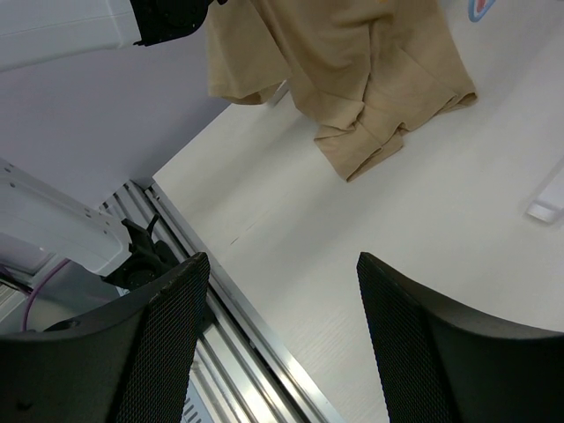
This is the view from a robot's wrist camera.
Operator: What's the distance from my viewpoint to the point at (442,100) (cm)? Digits only.
Robot: 53.3
Operator: What's the distance from my viewpoint to the point at (292,216) (cm)? Digits only.
Robot: 55.2
Operator: What's the distance from my viewpoint to the point at (80,228) (cm)? Digits only.
Robot: 38.1
